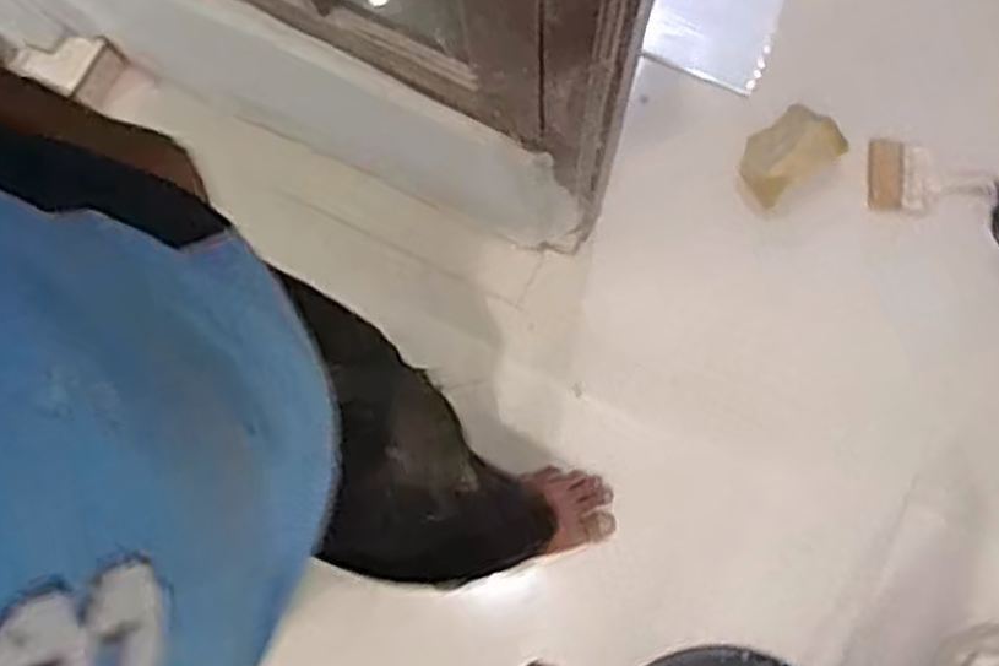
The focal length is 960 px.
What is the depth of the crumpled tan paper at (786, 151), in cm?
142.2
